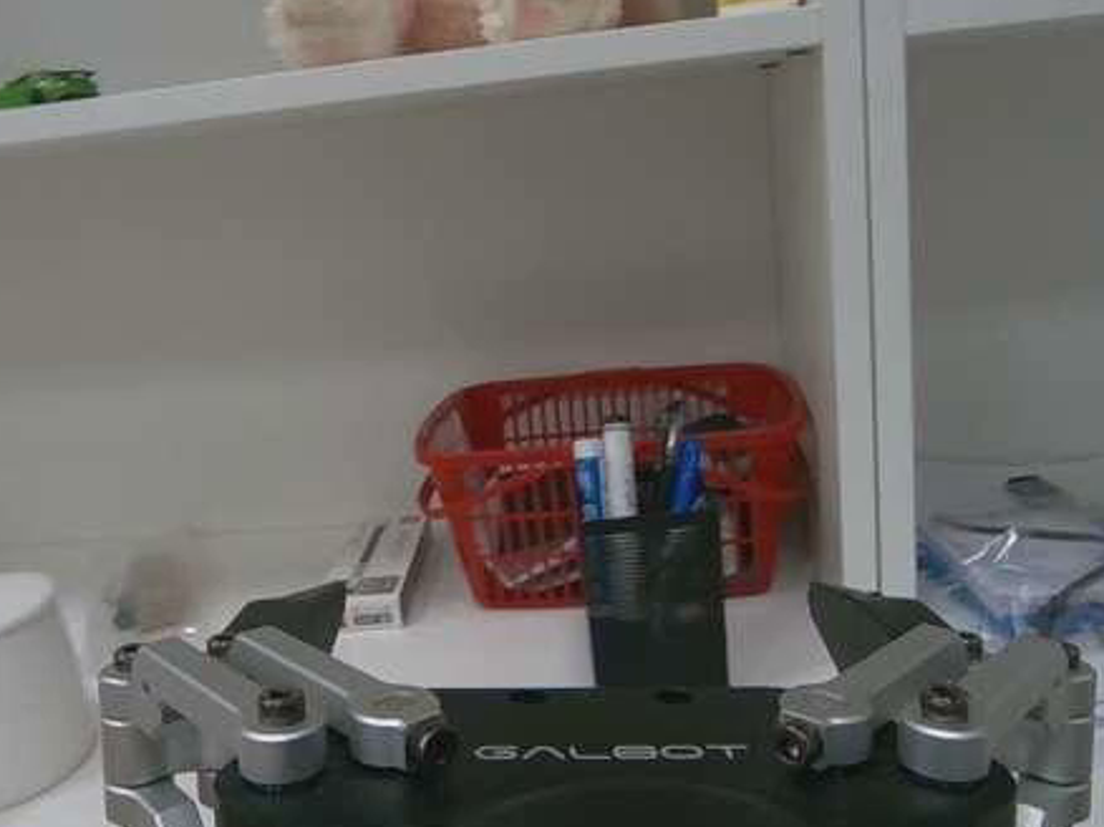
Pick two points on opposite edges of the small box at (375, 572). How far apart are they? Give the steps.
Actual span ~ 5.7 cm
Edge pixels: (336, 572), (417, 572)
Apparent span = 417 - 336 = 81 px
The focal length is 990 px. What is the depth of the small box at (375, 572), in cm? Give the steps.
Depth = focal length * actual span / apparent span = 990 * 5.7 / 81 = 69.7 cm
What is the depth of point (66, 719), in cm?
52.2
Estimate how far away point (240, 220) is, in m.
0.770
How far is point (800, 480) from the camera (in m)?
0.634
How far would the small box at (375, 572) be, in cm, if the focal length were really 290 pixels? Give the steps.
Depth = focal length * actual span / apparent span = 290 * 5.7 / 81 = 20.4 cm
